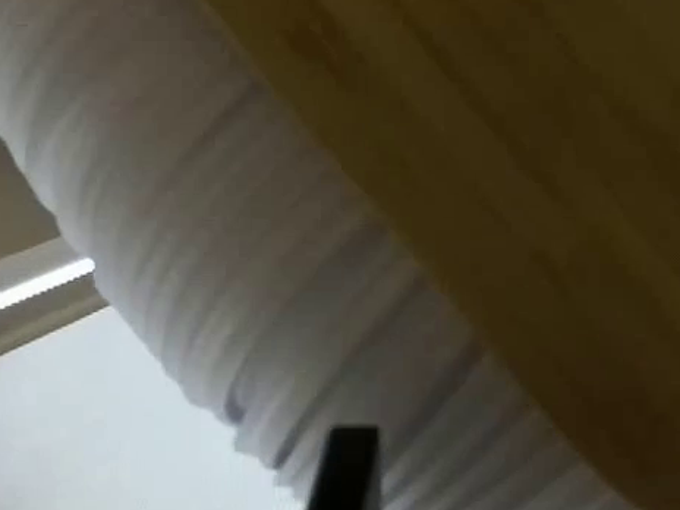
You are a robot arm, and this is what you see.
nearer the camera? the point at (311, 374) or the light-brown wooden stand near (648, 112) light-brown wooden stand near (648, 112)
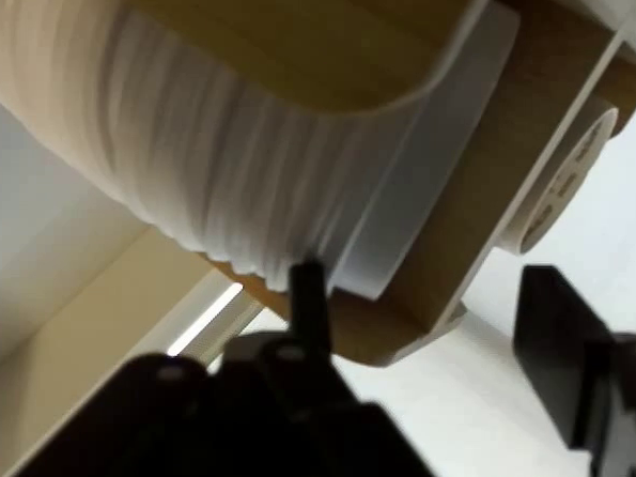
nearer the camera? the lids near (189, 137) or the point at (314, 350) point at (314, 350)
